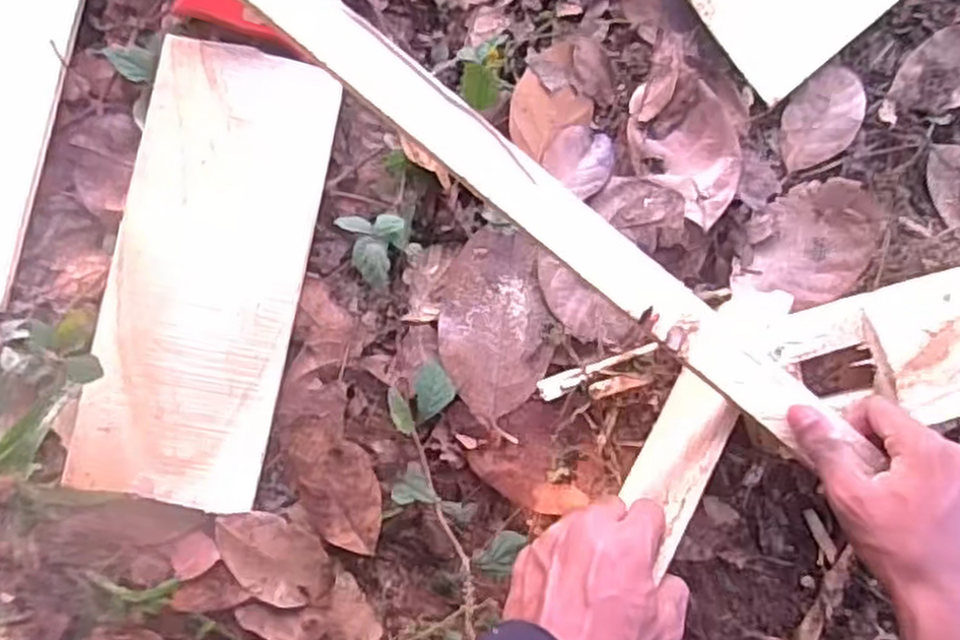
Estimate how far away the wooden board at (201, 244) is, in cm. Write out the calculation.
Edge pixels: (257, 49), (153, 501)
Real span ≈ 31.5 cm
Apparent span = √((257 − 153)² + (501 − 49)²) = 464 px
Focal length ≈ 800 px
Distance from the camera = focal length × real span ÷ apparent span = 800 × 31.5 ÷ 464 = 54.3 cm
